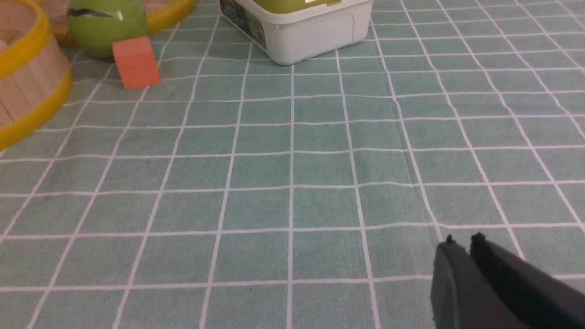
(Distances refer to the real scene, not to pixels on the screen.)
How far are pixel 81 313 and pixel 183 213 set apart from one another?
3.39 inches

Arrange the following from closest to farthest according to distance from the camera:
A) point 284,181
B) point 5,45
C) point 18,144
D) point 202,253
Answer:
point 202,253
point 284,181
point 18,144
point 5,45

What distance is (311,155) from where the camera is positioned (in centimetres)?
33.3

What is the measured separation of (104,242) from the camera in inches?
10.83

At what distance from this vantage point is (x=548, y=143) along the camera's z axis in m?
0.334

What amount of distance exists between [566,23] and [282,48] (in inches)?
13.50

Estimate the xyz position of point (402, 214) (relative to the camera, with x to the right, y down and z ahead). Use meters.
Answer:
(0.069, 0.029, 0.284)

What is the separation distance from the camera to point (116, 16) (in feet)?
1.360

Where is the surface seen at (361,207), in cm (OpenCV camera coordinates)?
(4.3, 2.5, 29.1)

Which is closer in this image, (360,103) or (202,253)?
(202,253)

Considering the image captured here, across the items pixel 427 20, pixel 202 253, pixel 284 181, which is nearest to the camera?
pixel 202 253

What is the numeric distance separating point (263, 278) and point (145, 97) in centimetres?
24.1

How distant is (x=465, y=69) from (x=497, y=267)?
37.2 centimetres

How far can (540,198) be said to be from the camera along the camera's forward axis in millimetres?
291

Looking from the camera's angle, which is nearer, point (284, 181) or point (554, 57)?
point (284, 181)

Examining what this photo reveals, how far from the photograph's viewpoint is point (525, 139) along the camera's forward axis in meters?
0.339

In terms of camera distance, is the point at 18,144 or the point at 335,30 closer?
the point at 18,144

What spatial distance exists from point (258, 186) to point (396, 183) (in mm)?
102

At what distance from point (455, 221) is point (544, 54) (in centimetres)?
27.2

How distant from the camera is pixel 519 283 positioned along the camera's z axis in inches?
3.47

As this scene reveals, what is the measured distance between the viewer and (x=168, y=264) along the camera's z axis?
0.854 feet

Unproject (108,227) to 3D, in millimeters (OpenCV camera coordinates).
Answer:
(-132, 38, 284)

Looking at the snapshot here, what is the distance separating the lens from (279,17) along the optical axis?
39.2 centimetres
